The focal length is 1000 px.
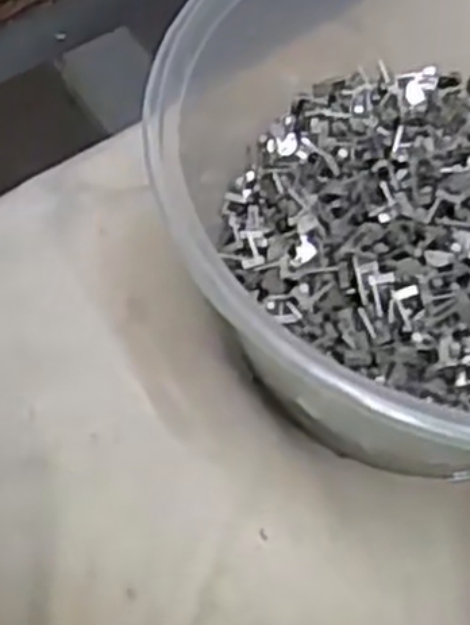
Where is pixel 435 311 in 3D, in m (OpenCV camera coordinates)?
(0.046, -0.001, 0.237)

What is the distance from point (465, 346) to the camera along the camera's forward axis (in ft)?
0.773

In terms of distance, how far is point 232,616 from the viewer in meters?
0.230

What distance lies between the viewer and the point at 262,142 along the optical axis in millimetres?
268

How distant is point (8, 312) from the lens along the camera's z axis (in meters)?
0.263

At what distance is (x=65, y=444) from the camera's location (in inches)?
9.64

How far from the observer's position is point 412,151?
25.0cm

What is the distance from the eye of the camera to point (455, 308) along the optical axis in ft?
0.777

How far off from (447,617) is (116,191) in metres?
0.139

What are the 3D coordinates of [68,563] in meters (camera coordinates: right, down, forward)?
(-0.038, 0.057, 0.230)

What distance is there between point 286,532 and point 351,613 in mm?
22

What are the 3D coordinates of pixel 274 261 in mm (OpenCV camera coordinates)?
(10, -13, 252)

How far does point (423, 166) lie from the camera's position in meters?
0.247

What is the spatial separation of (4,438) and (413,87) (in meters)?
0.139

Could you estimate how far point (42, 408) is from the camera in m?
0.250
